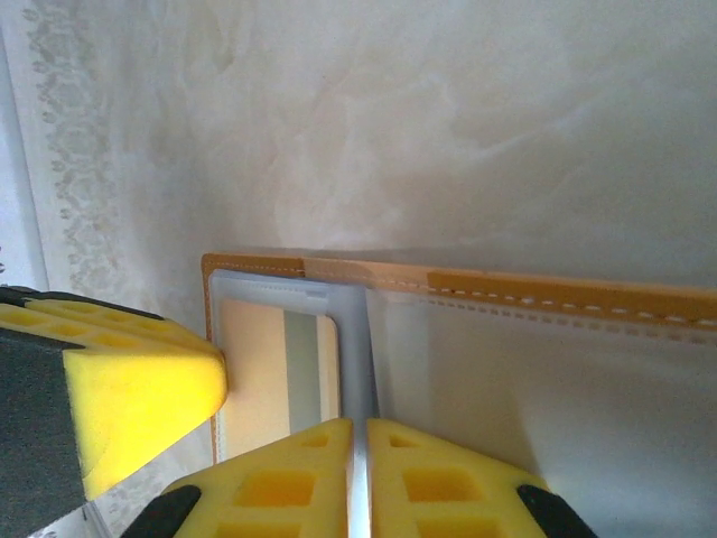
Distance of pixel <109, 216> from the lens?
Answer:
25.5 centimetres.
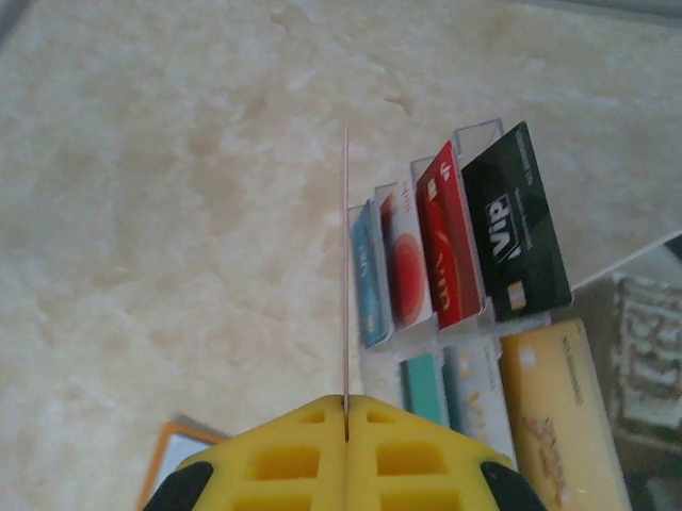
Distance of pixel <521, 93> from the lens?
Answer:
31.1 centimetres.
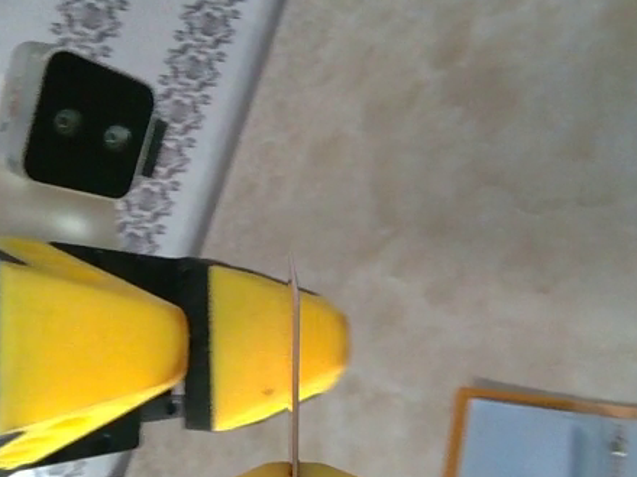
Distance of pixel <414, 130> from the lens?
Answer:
40.6 centimetres.
